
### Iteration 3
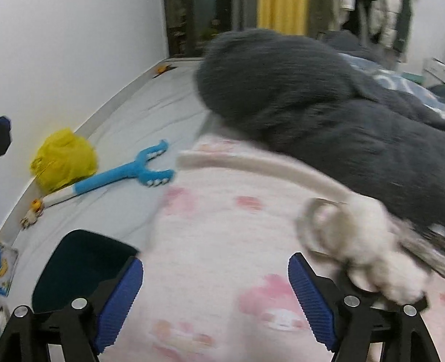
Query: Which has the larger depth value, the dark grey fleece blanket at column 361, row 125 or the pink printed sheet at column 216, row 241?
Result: The dark grey fleece blanket.
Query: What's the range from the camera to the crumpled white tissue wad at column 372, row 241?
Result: 161 mm.

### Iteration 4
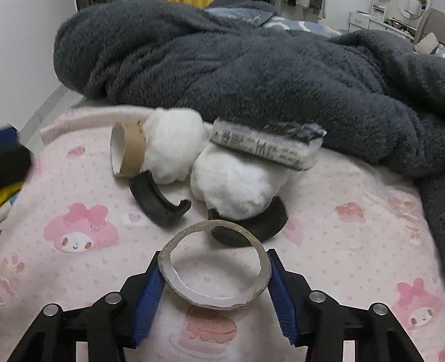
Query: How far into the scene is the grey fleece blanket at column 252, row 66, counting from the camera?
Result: 220 mm.
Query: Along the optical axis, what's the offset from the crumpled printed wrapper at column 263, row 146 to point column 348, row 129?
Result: 59 mm.

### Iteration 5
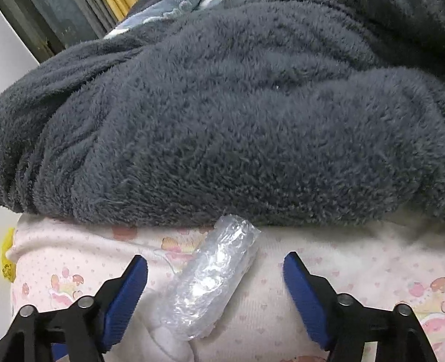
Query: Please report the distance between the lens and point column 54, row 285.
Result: 154 mm.
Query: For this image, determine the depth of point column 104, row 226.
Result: 167 mm.
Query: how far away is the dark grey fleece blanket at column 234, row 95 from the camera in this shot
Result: 104 mm.
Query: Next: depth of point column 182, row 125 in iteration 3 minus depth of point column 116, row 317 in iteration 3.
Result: 1116 mm.
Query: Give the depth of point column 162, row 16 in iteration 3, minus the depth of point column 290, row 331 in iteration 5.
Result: 1617 mm.

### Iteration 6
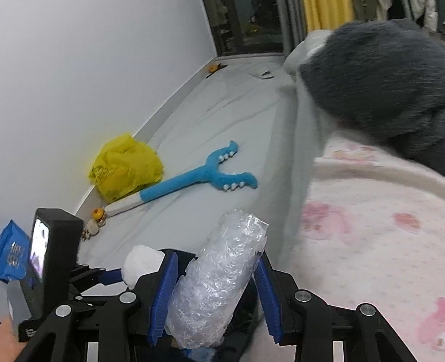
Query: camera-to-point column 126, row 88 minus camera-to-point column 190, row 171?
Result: 154 mm.
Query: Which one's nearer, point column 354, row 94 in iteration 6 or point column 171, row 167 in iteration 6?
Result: Point column 354, row 94 in iteration 6.

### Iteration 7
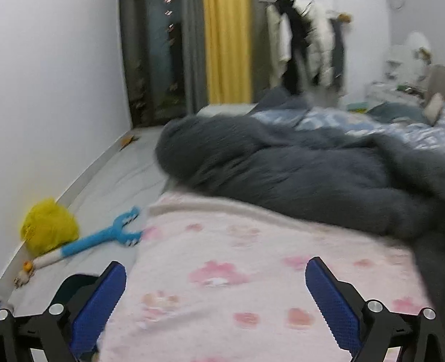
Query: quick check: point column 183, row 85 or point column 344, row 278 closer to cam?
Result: Point column 344, row 278.
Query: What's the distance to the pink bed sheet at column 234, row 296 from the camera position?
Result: 243 mm.
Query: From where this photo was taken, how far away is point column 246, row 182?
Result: 406 mm.
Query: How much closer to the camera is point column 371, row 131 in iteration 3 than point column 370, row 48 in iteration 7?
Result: 1511 mm.
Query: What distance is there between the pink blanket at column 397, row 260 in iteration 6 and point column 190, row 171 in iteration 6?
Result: 816 mm.
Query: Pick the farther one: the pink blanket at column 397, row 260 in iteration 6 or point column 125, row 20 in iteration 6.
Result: Point column 125, row 20 in iteration 6.
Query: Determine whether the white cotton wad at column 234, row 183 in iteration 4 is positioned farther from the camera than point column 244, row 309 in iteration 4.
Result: Yep.
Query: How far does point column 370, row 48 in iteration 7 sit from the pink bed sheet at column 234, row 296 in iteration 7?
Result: 2754 mm.
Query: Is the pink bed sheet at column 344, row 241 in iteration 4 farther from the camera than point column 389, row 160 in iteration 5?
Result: Yep.
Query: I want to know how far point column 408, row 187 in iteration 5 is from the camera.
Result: 81 mm.
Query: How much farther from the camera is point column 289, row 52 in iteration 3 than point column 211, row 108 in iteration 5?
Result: 116 mm.
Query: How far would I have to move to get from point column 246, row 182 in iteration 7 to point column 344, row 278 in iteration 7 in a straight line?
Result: 235 mm.
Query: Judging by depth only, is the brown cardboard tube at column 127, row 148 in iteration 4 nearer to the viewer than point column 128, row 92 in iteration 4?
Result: Yep.
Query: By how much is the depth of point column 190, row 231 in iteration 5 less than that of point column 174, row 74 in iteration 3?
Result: 1674 mm.
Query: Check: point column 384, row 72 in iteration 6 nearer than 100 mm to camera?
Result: Nope.
